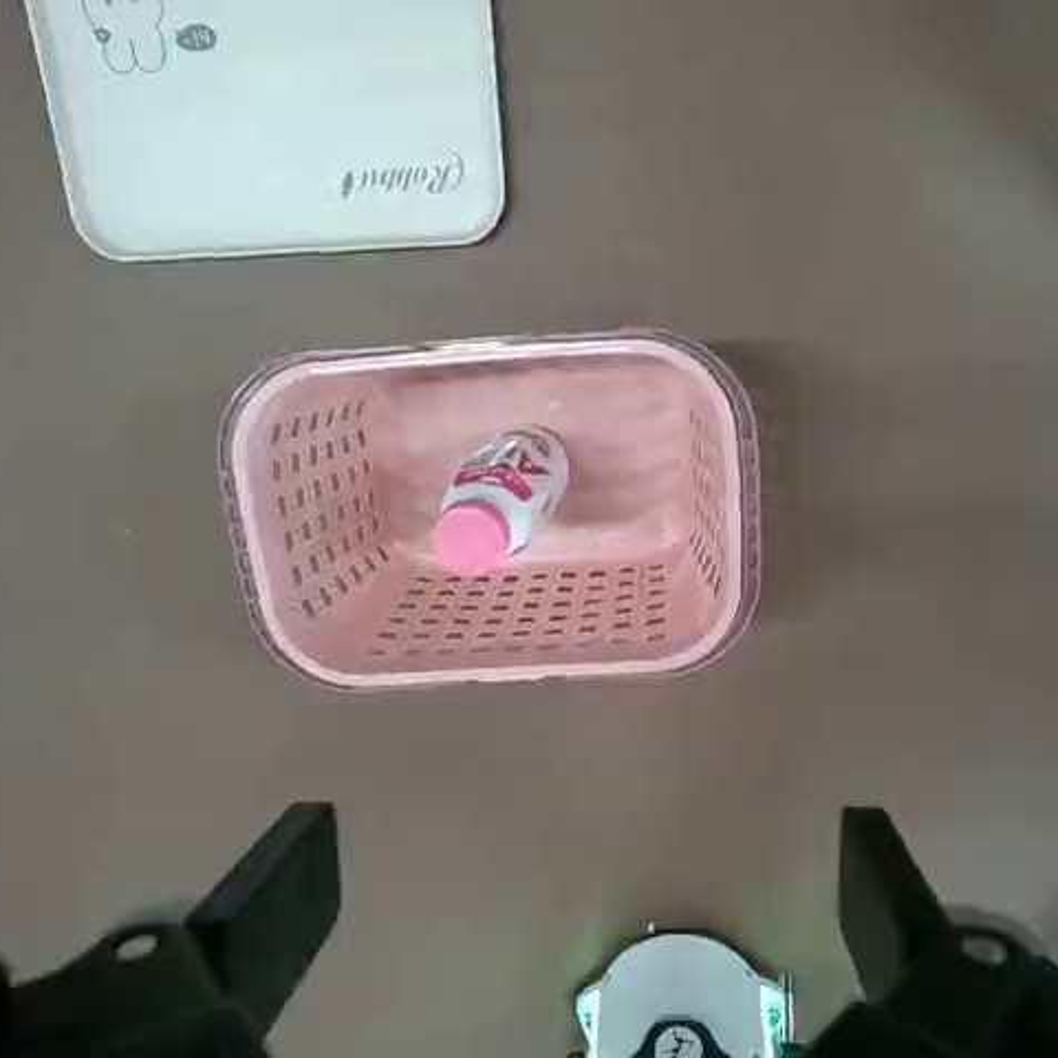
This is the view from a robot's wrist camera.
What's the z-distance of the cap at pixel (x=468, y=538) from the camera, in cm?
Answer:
44.8 centimetres.
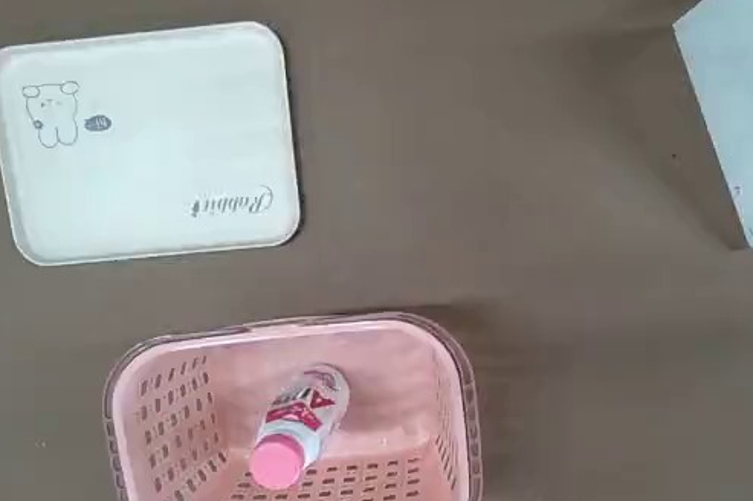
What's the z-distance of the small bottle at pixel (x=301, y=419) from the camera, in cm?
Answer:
48.3 centimetres.
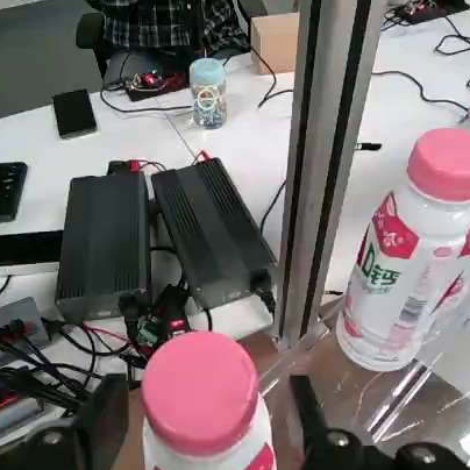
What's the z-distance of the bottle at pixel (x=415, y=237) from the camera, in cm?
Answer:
24.9 centimetres.
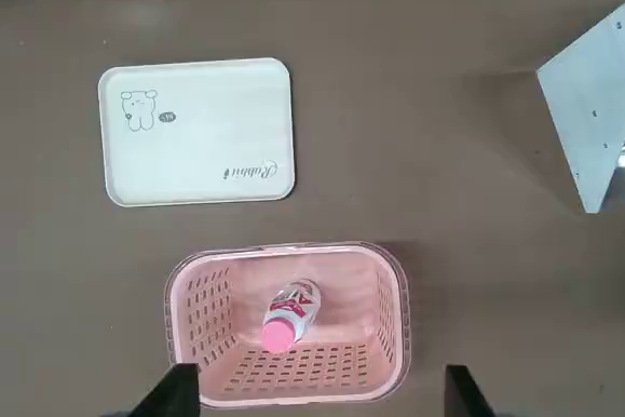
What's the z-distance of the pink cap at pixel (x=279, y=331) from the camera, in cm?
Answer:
47.8 centimetres.
